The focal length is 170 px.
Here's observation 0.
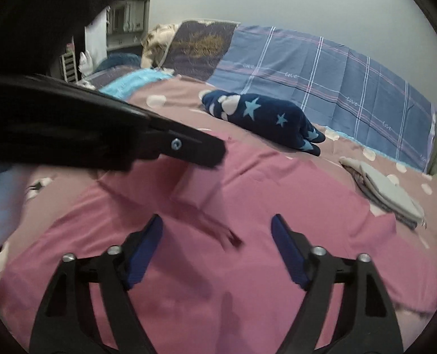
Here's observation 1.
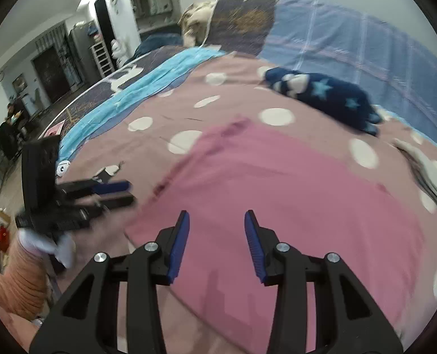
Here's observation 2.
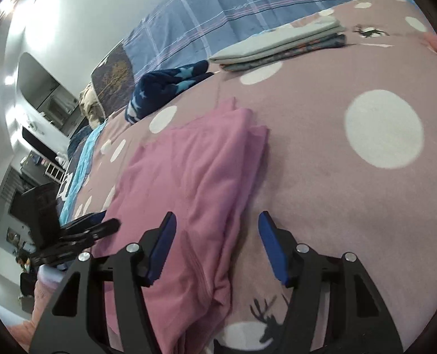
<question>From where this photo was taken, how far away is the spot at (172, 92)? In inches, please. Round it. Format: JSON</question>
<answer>{"answer_in": 14}</answer>
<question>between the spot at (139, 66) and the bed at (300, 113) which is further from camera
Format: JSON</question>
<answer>{"answer": "spot at (139, 66)"}</answer>
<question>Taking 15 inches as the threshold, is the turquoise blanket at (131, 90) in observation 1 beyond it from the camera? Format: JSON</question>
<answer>{"answer": true}</answer>
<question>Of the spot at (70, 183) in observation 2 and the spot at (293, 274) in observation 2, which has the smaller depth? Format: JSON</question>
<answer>{"answer": "spot at (293, 274) in observation 2"}</answer>
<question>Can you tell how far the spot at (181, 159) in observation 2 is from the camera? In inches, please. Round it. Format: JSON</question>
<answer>{"answer_in": 7}</answer>
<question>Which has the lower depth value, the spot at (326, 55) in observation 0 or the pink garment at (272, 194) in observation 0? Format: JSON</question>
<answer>{"answer": "pink garment at (272, 194) in observation 0"}</answer>
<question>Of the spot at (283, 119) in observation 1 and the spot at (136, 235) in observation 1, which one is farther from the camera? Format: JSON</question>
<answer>{"answer": "spot at (283, 119) in observation 1"}</answer>
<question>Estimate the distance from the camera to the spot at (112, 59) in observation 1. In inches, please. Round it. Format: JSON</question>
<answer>{"answer_in": 102}</answer>
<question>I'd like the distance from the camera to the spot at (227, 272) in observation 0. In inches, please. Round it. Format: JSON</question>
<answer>{"answer_in": 6}</answer>
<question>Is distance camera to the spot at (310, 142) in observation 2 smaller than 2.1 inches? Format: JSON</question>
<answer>{"answer": false}</answer>
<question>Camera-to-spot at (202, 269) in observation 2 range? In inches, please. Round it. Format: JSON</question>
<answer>{"answer_in": 4}</answer>
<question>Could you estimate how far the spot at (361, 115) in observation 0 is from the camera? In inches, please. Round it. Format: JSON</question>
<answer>{"answer_in": 24}</answer>
